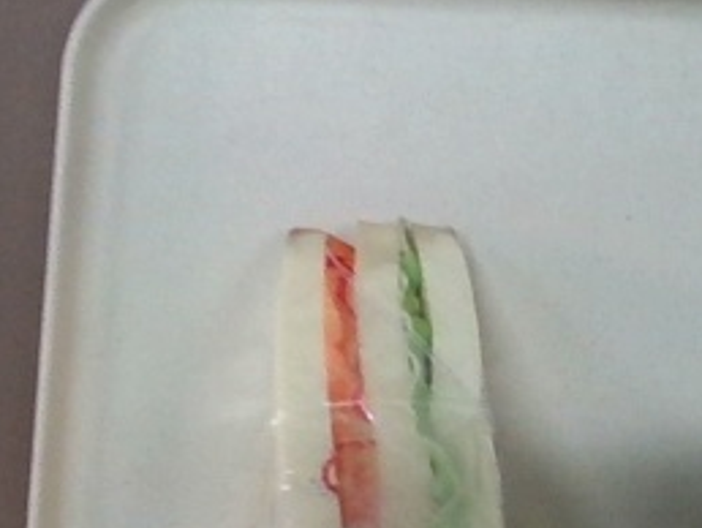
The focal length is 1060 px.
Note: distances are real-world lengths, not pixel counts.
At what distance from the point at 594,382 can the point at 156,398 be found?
0.121m

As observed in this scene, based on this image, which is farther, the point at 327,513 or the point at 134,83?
the point at 134,83

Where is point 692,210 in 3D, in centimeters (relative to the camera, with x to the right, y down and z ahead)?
(8.5, -1.3, 28.0)

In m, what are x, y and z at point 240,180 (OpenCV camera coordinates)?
(-0.031, -0.023, 0.297)

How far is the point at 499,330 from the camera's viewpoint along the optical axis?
0.287 meters

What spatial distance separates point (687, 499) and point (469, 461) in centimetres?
8.8

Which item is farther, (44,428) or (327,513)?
(44,428)

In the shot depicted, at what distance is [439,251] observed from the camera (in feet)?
0.858

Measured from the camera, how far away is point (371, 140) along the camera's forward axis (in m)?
0.292

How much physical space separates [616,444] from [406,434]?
86 mm

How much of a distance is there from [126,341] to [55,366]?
2.2 cm

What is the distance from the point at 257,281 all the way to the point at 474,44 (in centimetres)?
8.6

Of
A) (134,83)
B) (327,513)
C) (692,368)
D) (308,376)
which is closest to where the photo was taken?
(327,513)

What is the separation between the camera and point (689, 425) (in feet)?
0.920

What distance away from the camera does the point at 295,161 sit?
295mm

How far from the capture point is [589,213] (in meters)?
0.284

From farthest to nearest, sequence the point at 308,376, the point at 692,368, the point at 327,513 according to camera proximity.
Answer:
the point at 692,368 → the point at 308,376 → the point at 327,513

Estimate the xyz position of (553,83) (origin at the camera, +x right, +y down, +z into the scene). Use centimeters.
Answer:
(5.1, -4.6, 28.5)

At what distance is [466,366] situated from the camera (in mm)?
234

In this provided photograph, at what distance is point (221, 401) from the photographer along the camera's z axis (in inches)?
11.78

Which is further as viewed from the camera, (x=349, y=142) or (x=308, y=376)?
(x=349, y=142)

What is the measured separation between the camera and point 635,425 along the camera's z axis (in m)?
0.282

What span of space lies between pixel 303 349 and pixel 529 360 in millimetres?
76
